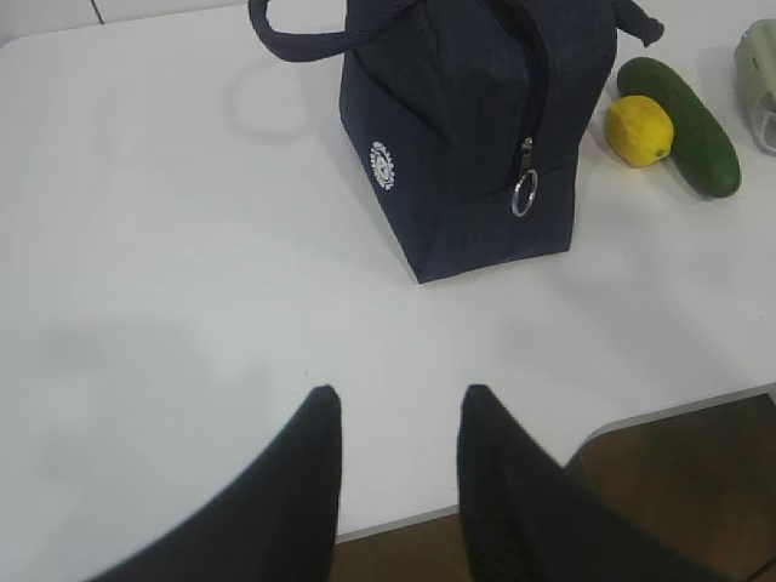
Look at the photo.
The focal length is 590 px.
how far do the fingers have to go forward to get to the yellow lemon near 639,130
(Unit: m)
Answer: About 0.382 meters, forward only.
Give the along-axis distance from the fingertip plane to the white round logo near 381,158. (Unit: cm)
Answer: Approximately 30.8 centimeters.
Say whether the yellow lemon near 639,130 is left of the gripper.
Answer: No.
